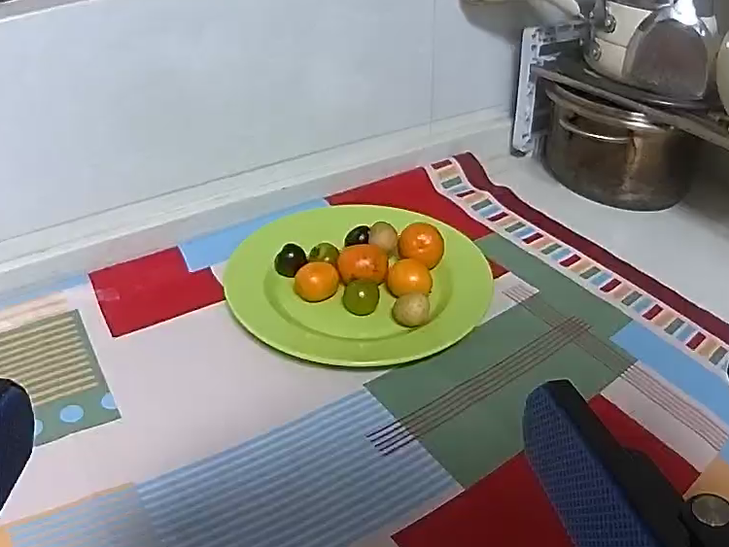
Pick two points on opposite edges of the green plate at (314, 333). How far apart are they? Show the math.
Physical span ≈ 21.8 cm
Opposite edges: (223, 282), (492, 289)
Span in pixels = √((492 − 223)² + (289 − 282)²) = 269 px
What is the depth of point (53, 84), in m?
0.446
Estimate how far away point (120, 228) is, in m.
0.520
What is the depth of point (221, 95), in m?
0.522
